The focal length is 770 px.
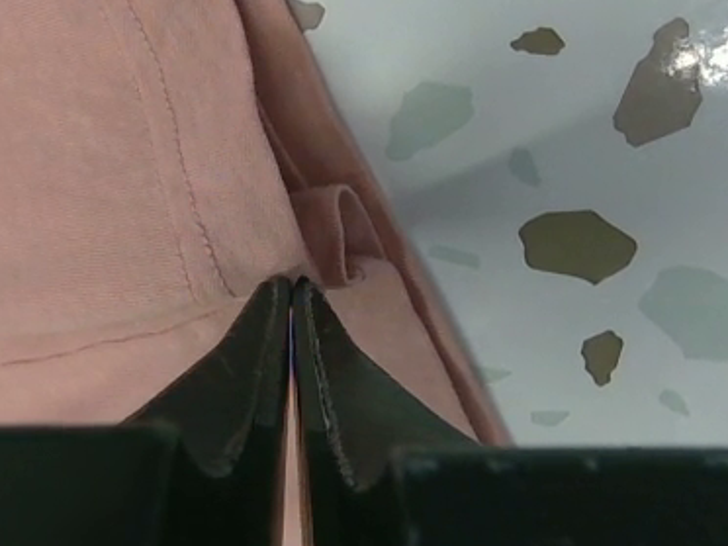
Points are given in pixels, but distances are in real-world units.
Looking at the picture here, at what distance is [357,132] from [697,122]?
62 millimetres

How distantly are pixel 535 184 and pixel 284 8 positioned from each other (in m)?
0.06

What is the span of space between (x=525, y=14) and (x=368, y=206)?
4.9 cm

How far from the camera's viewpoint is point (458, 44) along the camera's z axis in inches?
5.55

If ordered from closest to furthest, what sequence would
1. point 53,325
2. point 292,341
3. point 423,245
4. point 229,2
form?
1. point 292,341
2. point 229,2
3. point 423,245
4. point 53,325

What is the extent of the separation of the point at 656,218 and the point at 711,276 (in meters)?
0.02

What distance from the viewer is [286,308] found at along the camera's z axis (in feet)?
0.42

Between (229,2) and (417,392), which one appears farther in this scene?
(417,392)

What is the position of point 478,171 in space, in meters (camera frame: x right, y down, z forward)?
(0.022, -0.020, 0.153)

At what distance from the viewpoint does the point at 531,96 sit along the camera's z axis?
143mm

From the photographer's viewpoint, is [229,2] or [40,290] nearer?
[229,2]

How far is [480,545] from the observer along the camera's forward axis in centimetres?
3.2

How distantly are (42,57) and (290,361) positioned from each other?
0.09 metres

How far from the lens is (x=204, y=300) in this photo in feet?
0.56

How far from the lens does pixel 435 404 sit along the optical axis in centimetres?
17.7

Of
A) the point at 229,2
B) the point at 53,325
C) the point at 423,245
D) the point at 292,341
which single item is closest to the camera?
the point at 292,341

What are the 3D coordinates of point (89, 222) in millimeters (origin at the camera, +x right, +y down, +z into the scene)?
(-62, -11, 170)

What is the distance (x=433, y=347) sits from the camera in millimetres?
174

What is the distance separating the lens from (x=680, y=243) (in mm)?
149

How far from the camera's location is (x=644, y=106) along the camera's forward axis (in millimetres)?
138

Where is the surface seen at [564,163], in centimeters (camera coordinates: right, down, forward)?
(3.7, -2.1, 14.7)

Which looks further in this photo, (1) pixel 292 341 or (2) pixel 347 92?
(2) pixel 347 92

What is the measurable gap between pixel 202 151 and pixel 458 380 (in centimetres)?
7.6
